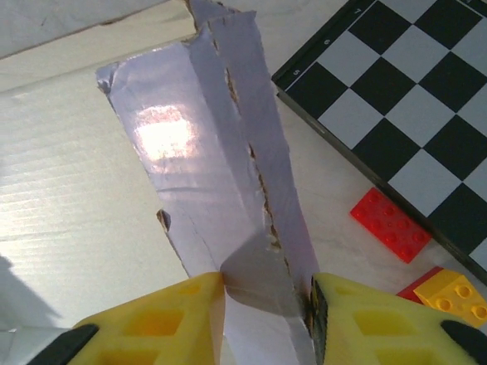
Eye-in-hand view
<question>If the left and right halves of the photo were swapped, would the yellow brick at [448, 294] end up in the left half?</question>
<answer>Yes</answer>
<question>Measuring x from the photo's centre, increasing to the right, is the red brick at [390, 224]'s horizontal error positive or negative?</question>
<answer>Positive</answer>
